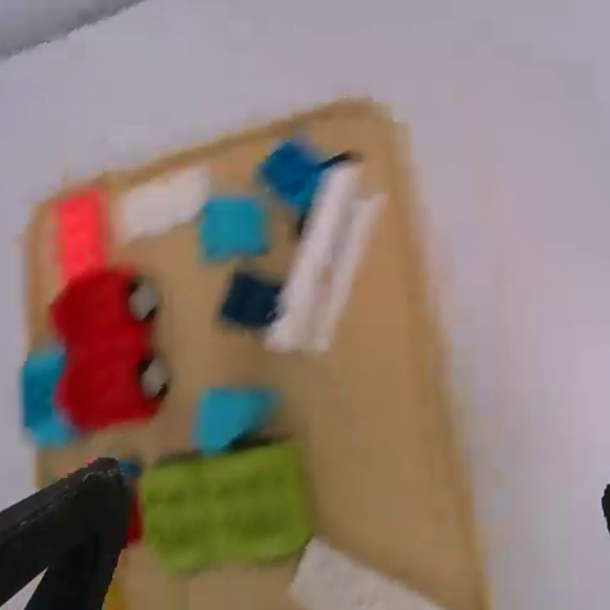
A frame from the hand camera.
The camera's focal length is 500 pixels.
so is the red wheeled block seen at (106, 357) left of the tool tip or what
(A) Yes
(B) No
A

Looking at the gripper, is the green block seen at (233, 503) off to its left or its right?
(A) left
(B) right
A

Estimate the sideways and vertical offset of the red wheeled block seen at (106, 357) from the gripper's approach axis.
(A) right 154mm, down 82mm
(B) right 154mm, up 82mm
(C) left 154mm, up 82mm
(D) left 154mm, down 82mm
D

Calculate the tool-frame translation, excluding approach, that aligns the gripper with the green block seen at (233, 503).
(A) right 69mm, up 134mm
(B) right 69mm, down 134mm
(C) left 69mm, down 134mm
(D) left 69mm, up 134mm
C

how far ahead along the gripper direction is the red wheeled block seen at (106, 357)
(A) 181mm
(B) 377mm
A

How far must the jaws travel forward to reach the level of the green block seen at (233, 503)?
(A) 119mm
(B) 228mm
A

